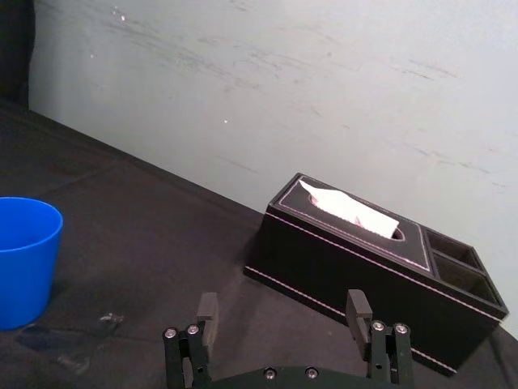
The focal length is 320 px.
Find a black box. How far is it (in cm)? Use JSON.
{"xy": [423, 279], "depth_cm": 29.7}
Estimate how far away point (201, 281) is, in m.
0.338
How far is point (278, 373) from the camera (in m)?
0.120
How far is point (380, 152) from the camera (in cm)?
66.4
